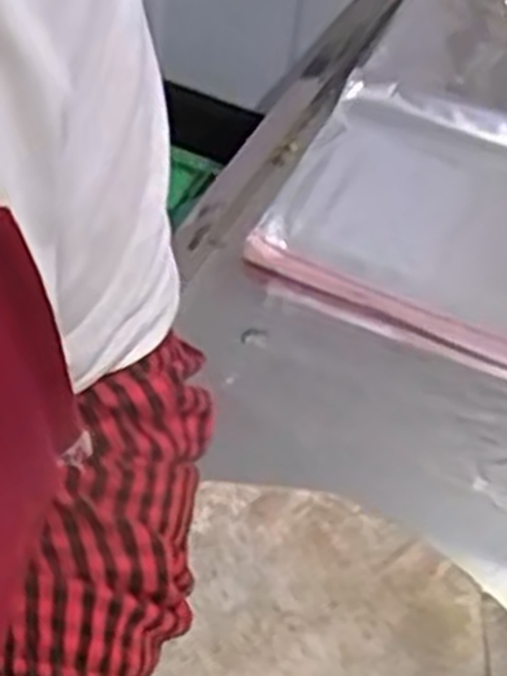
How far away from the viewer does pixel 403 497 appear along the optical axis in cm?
56.8

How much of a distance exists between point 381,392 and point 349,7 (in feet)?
1.48

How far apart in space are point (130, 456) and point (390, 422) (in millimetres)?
250

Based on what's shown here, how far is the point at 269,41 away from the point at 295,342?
469 mm

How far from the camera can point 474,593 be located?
502 millimetres

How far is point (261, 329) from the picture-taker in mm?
613

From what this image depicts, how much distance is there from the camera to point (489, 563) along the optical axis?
550mm

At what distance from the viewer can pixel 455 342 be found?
0.62 meters

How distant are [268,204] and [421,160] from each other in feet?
0.39

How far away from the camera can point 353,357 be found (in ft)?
1.97

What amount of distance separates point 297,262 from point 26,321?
39.3cm

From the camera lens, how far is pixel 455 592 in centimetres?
50.2

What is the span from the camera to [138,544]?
35.4 cm

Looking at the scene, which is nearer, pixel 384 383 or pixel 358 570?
pixel 358 570

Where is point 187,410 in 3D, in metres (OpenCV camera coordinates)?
(-0.024, 0.027, 0.386)

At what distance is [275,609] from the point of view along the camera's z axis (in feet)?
1.63

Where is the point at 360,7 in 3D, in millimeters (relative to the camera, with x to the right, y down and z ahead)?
(87, -271, 913)

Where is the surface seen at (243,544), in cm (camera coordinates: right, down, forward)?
(-0.5, 10.0, 51.1)

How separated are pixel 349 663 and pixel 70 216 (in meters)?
0.28
